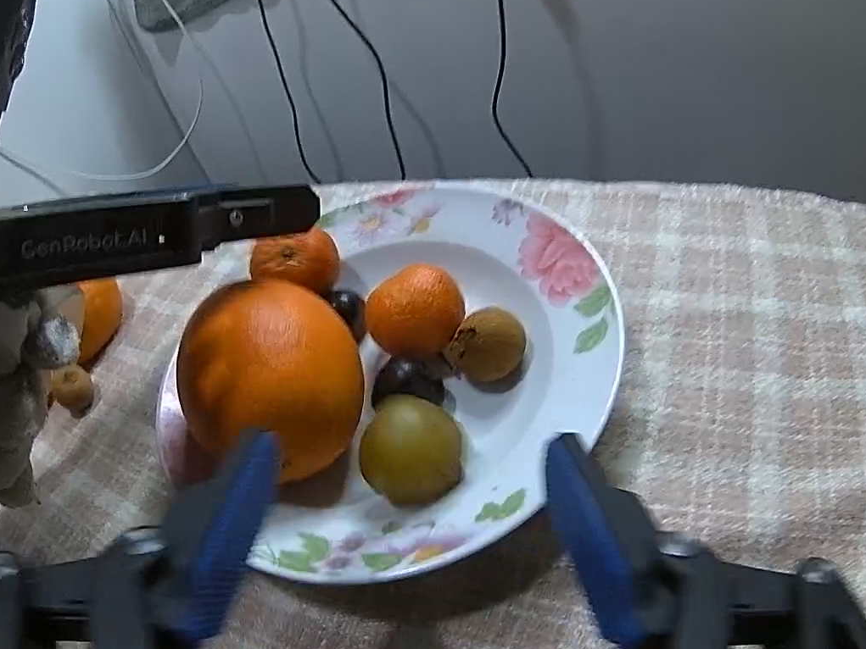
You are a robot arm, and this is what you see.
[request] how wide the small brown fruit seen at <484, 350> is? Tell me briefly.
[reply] Width-wise, the small brown fruit seen at <484, 350> comes in at 0.025 meters.
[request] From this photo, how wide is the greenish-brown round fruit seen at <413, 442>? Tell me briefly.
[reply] The true width of the greenish-brown round fruit seen at <413, 442> is 0.032 meters.
